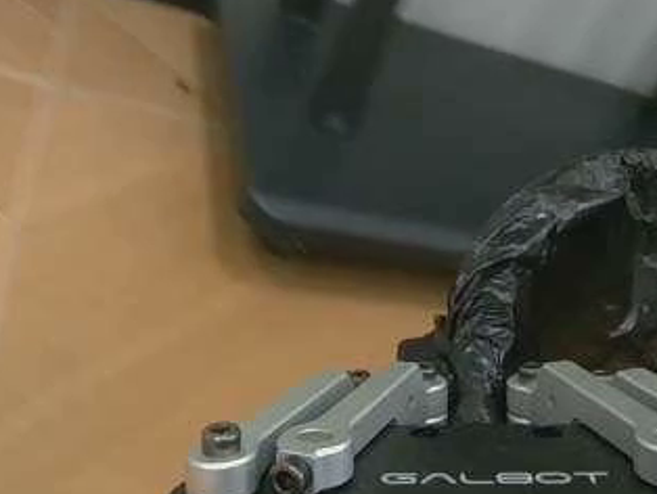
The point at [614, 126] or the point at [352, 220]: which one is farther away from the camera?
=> the point at [614, 126]
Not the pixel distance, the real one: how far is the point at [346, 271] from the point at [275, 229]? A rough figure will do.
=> 127 mm
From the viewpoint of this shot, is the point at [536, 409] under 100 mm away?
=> no
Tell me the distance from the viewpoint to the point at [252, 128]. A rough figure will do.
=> 669 mm
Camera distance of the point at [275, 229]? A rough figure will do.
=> 611 mm
